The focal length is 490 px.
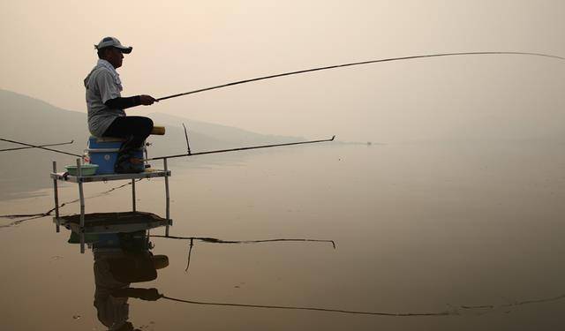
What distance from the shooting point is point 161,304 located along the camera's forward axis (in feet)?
10.4

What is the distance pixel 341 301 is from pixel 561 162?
19.7m

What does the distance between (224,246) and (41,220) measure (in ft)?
9.32

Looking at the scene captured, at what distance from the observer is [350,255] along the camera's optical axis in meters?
4.50

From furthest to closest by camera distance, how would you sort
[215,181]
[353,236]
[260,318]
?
[215,181] > [353,236] > [260,318]

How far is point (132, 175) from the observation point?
593 cm

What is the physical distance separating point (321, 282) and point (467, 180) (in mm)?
9497

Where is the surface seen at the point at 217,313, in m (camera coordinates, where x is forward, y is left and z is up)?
(3.04, 0.40, -0.92)

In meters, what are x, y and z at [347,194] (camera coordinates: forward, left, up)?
(9.18, -1.22, -0.55)

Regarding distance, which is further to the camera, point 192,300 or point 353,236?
point 353,236

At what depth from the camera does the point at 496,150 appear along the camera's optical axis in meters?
37.3

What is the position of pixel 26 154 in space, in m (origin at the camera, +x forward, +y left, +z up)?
(23.61, 12.40, 0.51)

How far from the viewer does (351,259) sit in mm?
4348

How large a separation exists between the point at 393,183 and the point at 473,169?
232 inches

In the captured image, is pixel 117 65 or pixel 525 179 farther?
pixel 525 179

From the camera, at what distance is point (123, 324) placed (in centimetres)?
286

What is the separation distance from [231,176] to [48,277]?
30.0ft

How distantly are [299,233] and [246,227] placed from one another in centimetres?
73

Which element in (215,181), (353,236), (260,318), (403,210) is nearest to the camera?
(260,318)

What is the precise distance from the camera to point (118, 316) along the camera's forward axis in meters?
2.97

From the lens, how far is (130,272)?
12.7ft

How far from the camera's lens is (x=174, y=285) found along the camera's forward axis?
3.57 m

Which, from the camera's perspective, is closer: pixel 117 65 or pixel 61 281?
pixel 61 281
